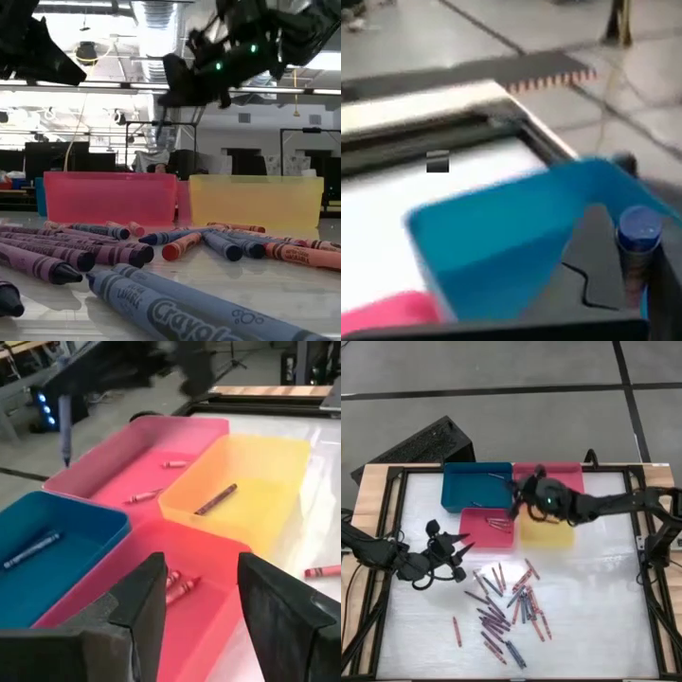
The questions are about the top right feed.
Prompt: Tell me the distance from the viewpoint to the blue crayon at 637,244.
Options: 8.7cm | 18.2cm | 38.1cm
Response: 8.7cm

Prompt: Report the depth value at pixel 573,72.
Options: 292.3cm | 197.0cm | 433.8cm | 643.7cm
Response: 292.3cm

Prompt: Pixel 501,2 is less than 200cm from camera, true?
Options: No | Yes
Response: No

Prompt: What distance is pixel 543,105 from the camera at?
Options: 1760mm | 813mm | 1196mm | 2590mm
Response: 2590mm

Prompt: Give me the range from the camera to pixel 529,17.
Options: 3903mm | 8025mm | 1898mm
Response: 3903mm

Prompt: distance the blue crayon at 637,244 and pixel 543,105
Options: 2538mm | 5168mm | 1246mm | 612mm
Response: 2538mm

